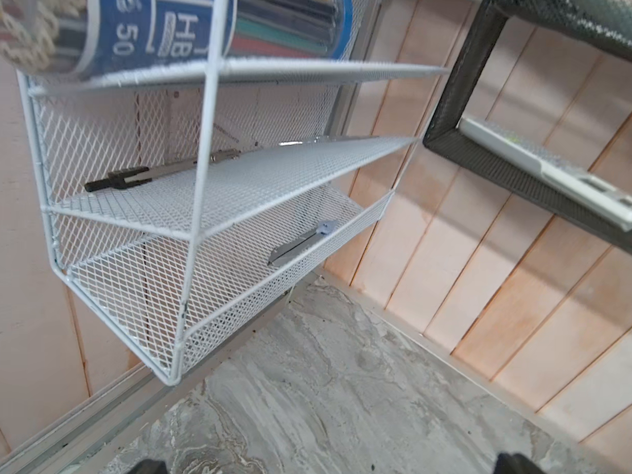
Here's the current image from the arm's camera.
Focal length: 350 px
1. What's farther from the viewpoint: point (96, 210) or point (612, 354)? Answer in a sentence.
That would be point (612, 354).
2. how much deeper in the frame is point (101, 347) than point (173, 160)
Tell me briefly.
Estimated 5.6 cm.
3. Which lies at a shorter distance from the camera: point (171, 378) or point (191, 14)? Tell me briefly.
Closer: point (191, 14)
